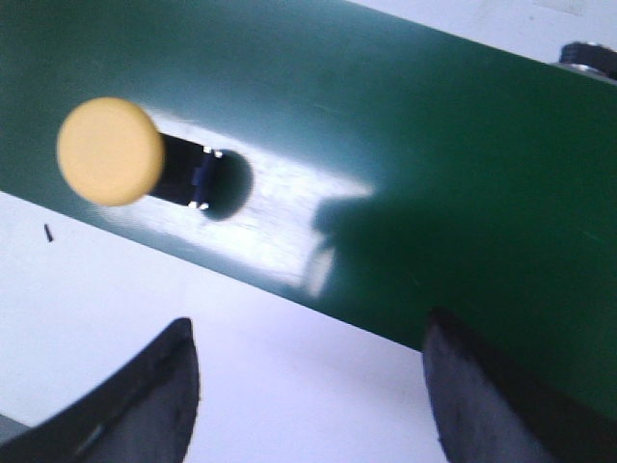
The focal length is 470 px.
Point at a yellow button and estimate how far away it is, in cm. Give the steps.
Position in the image: (110, 144)
Edges: (110, 97), (110, 204)
Apparent span = 204 - 97 = 107 px
Real span ~ 3.6 cm
Depth = focal length * real span / apparent span = 470 * 3.6 / 107 = 15.8 cm
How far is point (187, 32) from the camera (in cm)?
23.7
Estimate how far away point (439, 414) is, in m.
0.11
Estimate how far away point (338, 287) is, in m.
0.23
